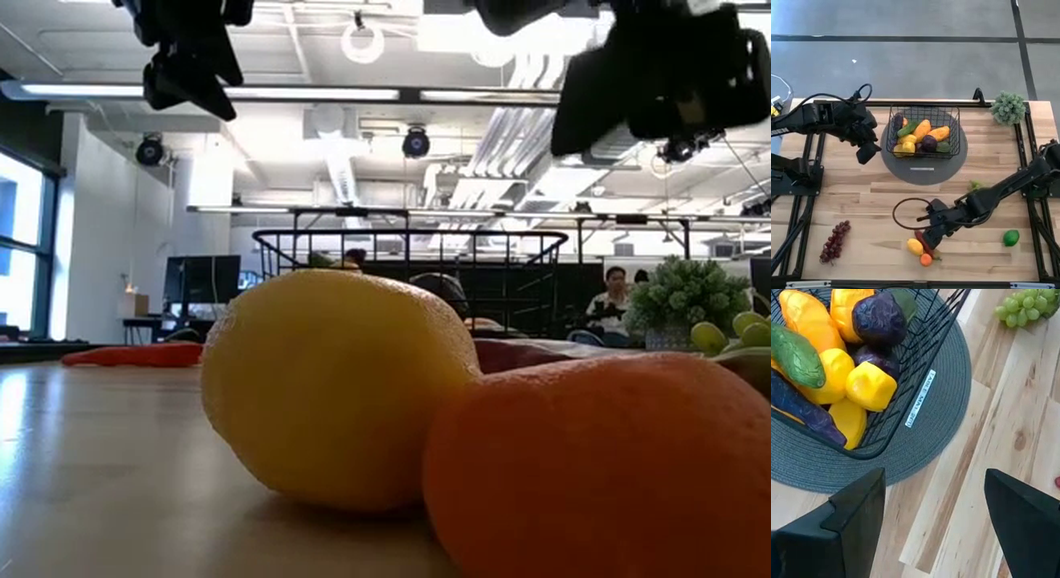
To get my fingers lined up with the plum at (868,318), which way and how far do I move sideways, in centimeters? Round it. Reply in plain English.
For the plum at (868,318): 6cm to the left.

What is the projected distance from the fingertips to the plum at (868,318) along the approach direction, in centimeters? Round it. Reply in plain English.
That'd be 22cm.

